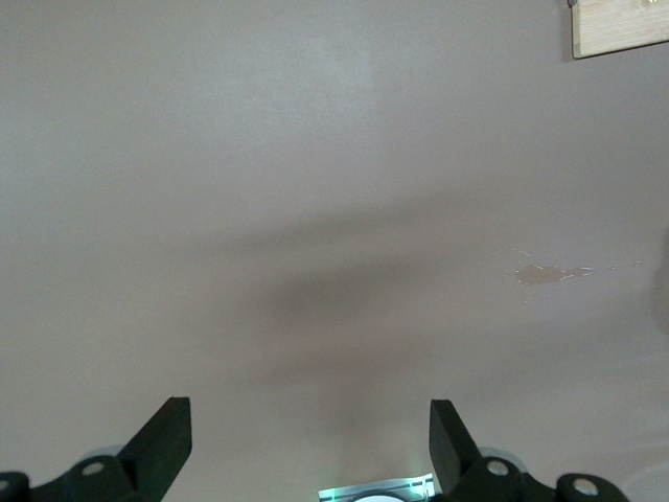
> Check which of the spot at column 563, row 366 and the spot at column 153, row 52 is farther from the camera.
The spot at column 563, row 366.
> how far apart the spot at column 153, row 52 and the spot at column 282, row 296
Approximately 34.7 cm.
> what depth is the spot at column 60, row 362 at
Approximately 59.7 cm.
> Depth reading at the spot at column 282, row 296?
Approximately 57.7 cm.
> The spot at column 101, row 206: more than 40 cm from the lens or not? Return a boolean.
True
